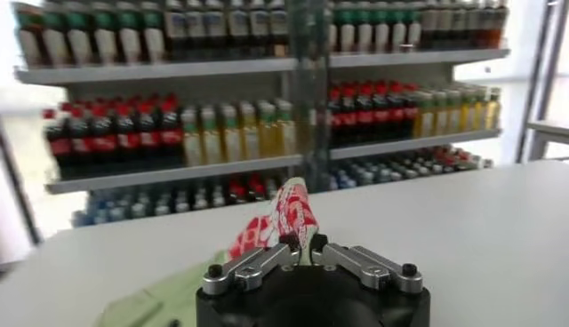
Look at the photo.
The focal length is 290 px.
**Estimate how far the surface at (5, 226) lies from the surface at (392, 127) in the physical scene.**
2.09 m

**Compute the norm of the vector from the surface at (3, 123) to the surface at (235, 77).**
1.16 m

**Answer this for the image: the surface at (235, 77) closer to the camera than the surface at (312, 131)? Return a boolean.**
false

